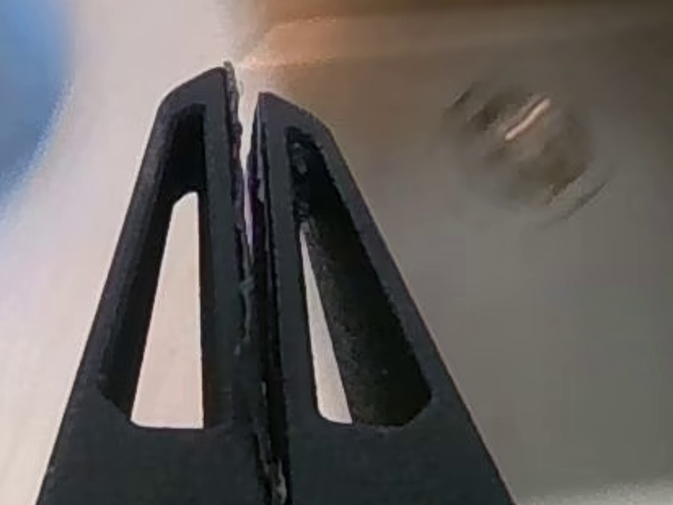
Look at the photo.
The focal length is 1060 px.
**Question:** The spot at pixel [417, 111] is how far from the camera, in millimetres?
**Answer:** Approx. 803 millimetres.

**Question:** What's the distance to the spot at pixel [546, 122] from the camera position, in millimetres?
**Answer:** Approx. 828 millimetres.

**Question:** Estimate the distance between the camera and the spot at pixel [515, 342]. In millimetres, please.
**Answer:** Approx. 734 millimetres.

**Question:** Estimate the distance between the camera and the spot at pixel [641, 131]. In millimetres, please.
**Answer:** Approx. 846 millimetres.

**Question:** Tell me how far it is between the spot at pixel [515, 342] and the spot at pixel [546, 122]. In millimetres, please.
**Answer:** Approx. 187 millimetres.

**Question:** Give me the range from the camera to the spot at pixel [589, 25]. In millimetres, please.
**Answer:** Approx. 877 millimetres.

